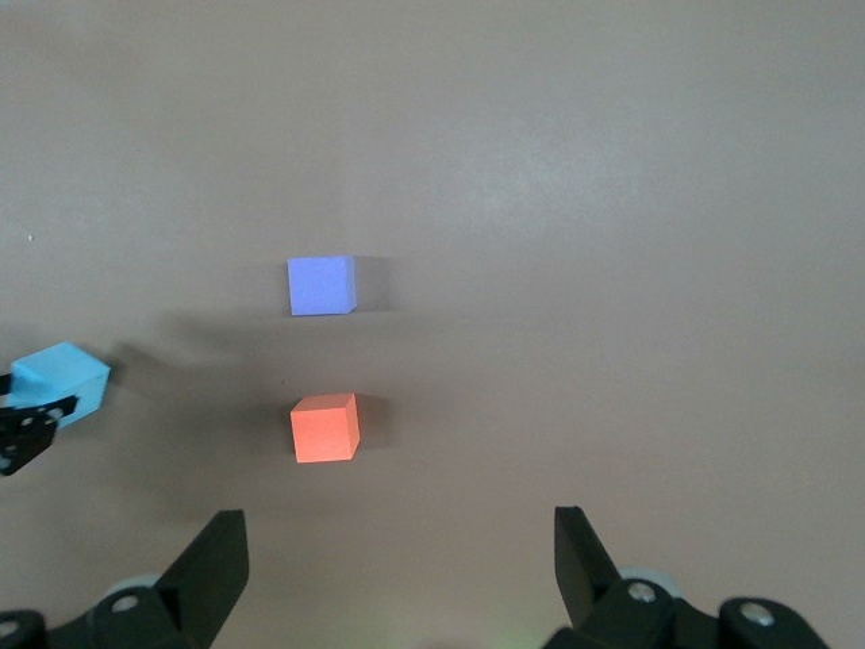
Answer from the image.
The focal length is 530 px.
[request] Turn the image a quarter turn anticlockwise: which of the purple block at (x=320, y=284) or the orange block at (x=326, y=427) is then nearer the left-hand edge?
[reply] The purple block.
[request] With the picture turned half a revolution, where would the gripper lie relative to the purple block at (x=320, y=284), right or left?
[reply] Left.
